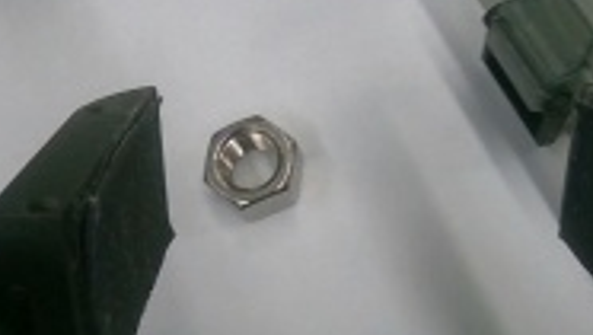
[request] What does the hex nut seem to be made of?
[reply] shiny metal
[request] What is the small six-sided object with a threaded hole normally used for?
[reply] fastening onto a bolt
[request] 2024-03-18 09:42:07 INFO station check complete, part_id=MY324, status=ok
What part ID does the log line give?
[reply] The part ID in the log line is MY324.
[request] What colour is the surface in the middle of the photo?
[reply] white or pale grey
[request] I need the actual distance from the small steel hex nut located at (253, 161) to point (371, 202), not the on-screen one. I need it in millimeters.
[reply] Approximately 31 millimetres
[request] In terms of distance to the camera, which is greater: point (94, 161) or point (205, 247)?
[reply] Point (205, 247)
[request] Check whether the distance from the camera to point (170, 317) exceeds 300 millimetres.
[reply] No
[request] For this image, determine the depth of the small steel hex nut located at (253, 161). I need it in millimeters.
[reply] Approximately 173 millimetres
